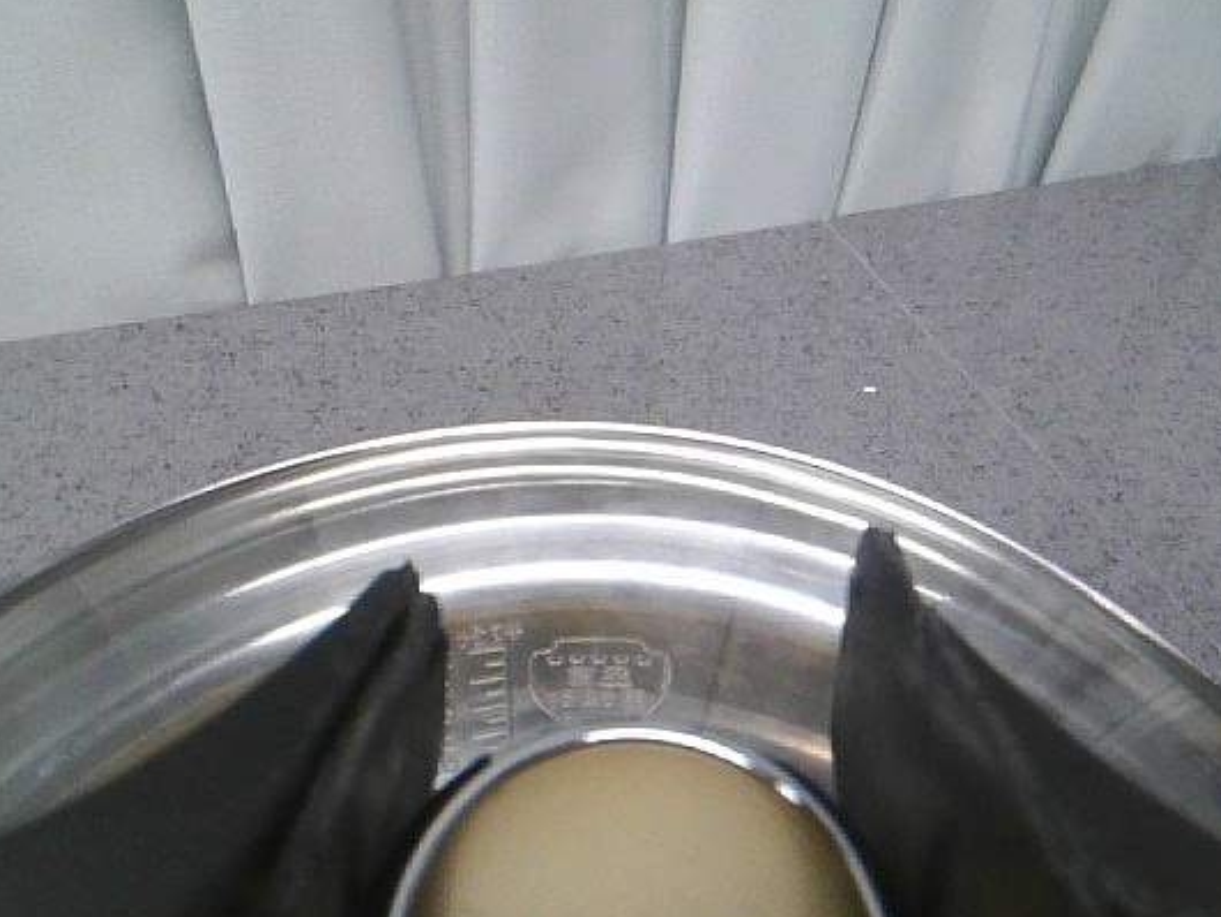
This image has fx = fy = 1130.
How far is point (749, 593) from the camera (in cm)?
21.0
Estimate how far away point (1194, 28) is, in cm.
57.9
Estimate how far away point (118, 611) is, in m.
0.179
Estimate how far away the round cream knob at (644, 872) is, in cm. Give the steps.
Actual size ~ 3.9 cm
Opposite edges: (404, 872), (867, 872)
Size in the image = 867 - 404 = 463 px
Distance = focal length * actual size / size in the image = 1130 * 3.9 / 463 = 9.5 cm
